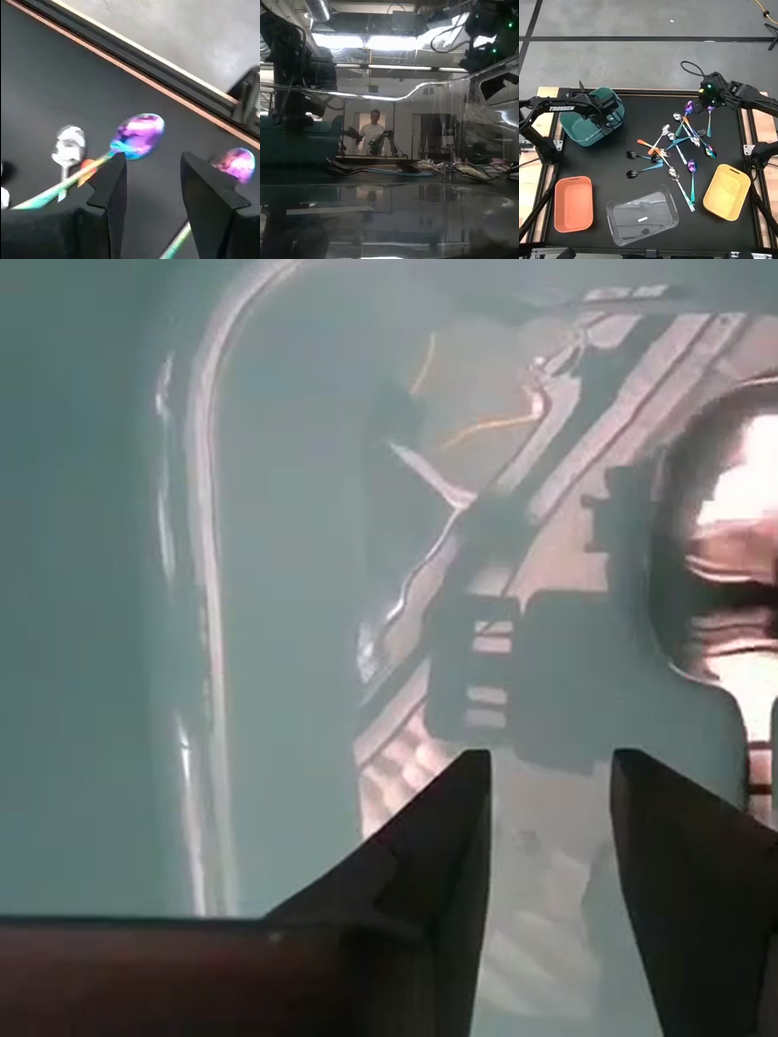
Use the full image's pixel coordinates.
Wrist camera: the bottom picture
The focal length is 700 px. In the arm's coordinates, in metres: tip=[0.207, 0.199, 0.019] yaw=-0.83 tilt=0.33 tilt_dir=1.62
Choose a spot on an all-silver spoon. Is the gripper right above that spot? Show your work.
All-silver spoon: at (770, 549)
Spot straight below the gripper: (568, 741)
Offset right in the image ≈ 0.033 m
Offset up in the image ≈ 0.035 m
Image right, in the arm's axes = (cos(yaw), sin(yaw)) = (cos(-0.83), sin(-0.83)) = (0.675, -0.738)
Image up, in the arm's axes = (-sin(yaw), cos(yaw)) = (0.738, 0.675)
Move = offset right × image right + offset up × image up = 0.033 × (0.675, -0.738) + 0.035 × (0.738, 0.675) = (0.048, -0.001) m
New position = tip + move = (0.207, 0.199) + (0.048, -0.001) = (0.255, 0.198) m
Distance to move = √(0.048² + (-0.001)²) = 0.048 m
Lined up (within 0.02 m)? 0.048 ≥ 0.02, so no
